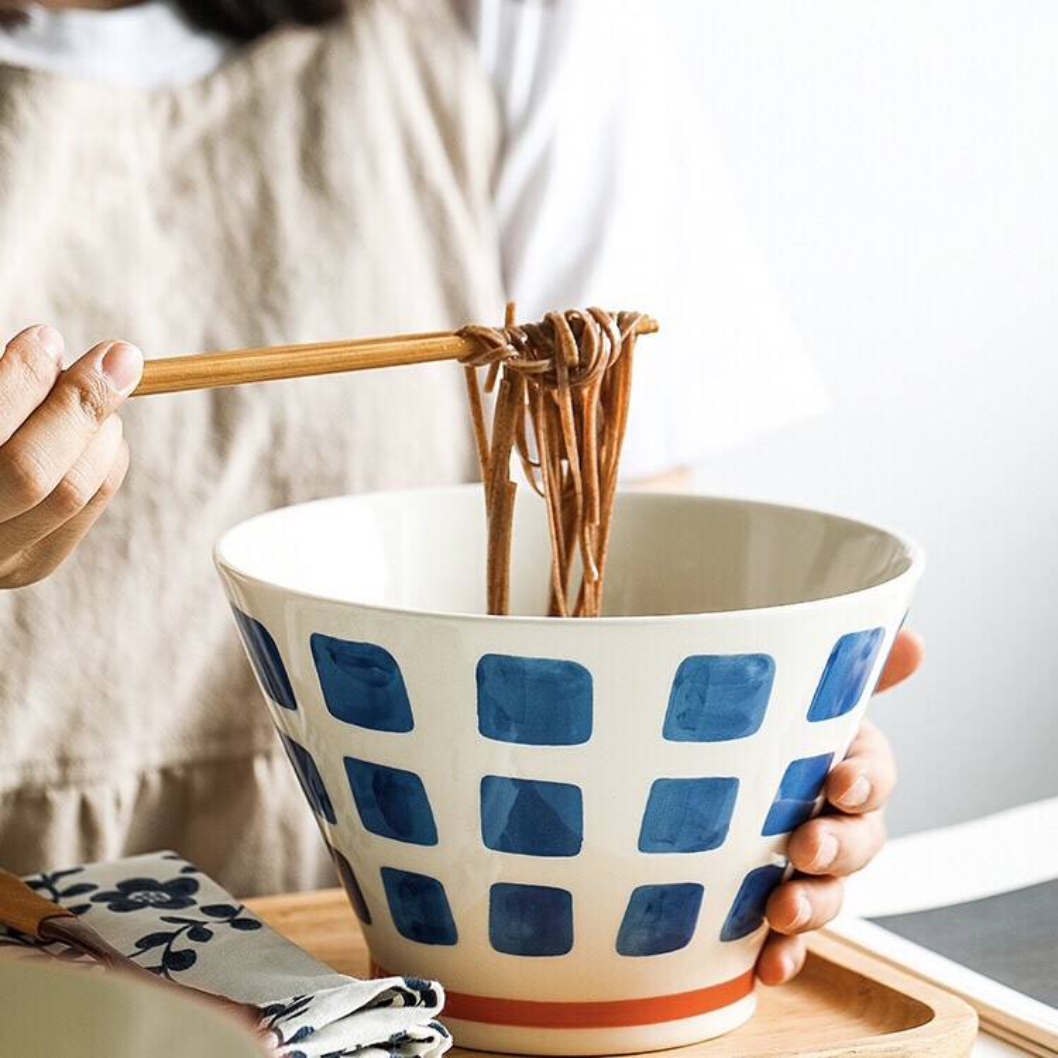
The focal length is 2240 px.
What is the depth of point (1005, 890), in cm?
73.7
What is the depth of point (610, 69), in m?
0.918
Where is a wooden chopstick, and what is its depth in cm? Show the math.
Pixel: (306, 359)
Endpoints: (141, 380), (653, 325)
Size in pixels = √((653 − 141)² + (380 − 325)²) = 515 px
Physical size ≈ 14.0 cm
Distance = focal length × physical size ÷ size in pixels = 2240 × 14.0 ÷ 515 = 60.9 cm
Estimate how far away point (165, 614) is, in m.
0.842
